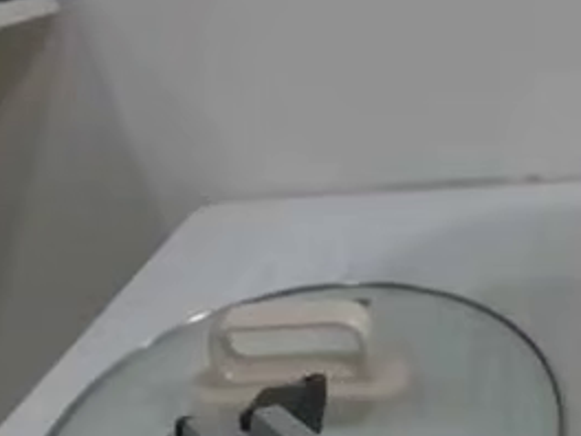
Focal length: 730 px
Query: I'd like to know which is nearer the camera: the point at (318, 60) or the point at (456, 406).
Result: The point at (456, 406) is closer.
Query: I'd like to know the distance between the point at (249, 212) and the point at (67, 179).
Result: It's about 197 mm.
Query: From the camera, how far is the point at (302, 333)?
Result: I'd say 396 mm.
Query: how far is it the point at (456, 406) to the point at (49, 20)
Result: Approximately 522 mm.
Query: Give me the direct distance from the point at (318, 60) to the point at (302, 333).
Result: Approximately 331 mm.
